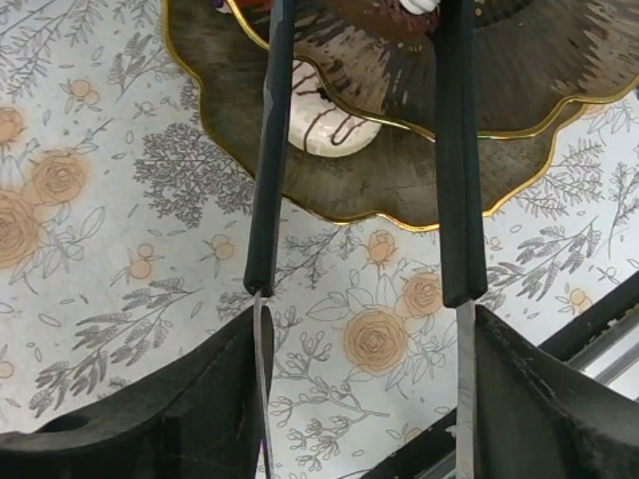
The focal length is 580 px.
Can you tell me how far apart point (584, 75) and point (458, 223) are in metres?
0.115

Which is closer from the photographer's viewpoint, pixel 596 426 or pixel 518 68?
pixel 596 426

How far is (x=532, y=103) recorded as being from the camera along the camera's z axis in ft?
0.681

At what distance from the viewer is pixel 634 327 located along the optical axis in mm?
367

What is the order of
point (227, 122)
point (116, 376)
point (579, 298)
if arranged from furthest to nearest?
point (579, 298)
point (116, 376)
point (227, 122)

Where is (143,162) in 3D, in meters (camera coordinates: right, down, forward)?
(-0.099, -0.044, 0.338)

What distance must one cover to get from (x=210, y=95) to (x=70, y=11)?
0.104 metres

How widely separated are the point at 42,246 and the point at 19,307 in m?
0.035

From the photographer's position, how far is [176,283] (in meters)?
0.337

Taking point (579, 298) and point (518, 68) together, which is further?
point (579, 298)

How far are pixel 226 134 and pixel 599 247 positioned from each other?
0.246m

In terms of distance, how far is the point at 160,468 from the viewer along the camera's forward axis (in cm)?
7.5

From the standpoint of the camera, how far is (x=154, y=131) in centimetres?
33.9

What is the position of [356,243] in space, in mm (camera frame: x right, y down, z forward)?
(23, 3, 348)

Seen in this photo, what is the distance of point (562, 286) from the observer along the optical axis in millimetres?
360

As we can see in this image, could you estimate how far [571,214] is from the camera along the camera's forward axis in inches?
14.27

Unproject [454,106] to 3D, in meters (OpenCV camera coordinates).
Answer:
(0.034, -0.034, 0.144)

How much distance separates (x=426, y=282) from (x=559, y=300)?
0.296 feet

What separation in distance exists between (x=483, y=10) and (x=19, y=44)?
25.5 cm

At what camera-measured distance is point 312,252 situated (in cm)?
34.6

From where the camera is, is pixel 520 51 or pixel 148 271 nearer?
pixel 520 51

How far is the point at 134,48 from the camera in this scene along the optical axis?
34.0 cm

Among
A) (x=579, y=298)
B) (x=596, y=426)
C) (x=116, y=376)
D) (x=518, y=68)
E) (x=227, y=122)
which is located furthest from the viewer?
(x=579, y=298)
